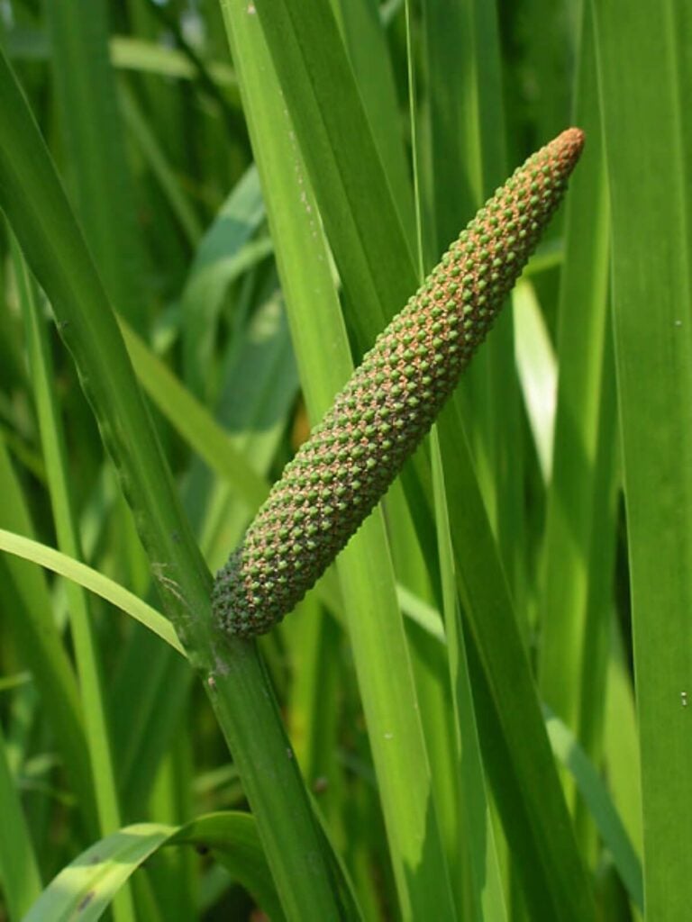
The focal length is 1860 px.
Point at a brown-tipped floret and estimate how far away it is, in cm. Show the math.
Location: (390, 401)
Edge pixels: (228, 629), (575, 128)
Size in pixels = √((575 − 228)² + (629 − 128)²) = 609 px
Physical size ≈ 7.2 cm
Depth = focal length × physical size ÷ size in pixels = 1860 × 7.2 ÷ 609 = 22.0 cm
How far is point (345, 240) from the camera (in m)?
0.239
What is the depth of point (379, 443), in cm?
21.9
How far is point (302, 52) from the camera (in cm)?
22.9
